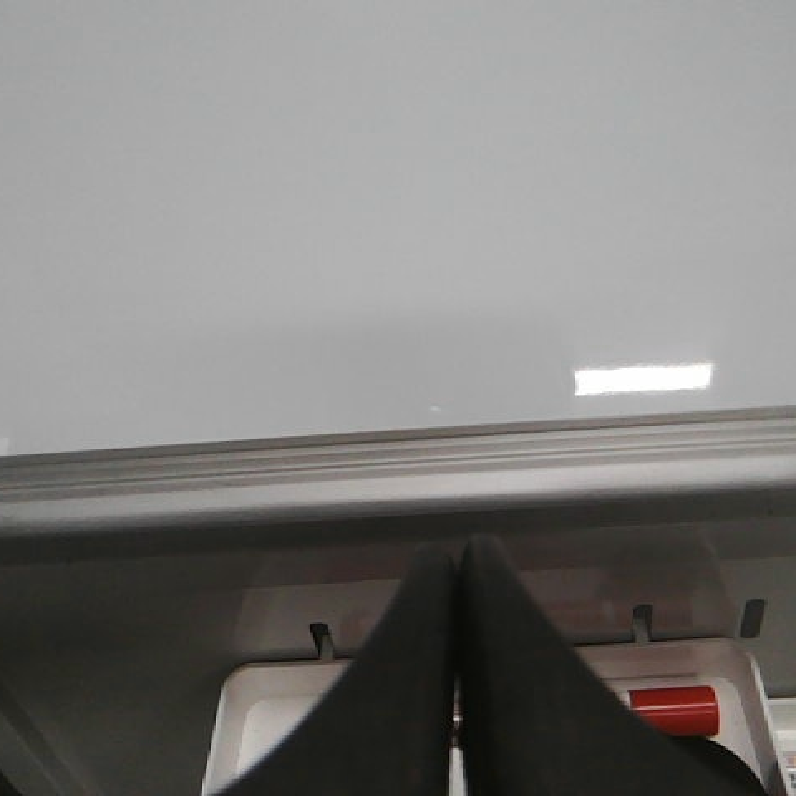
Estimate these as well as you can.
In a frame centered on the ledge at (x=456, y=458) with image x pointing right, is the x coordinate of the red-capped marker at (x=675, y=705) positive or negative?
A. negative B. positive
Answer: B.
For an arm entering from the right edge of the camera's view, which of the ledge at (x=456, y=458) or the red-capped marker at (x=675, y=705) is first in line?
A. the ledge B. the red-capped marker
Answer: B.
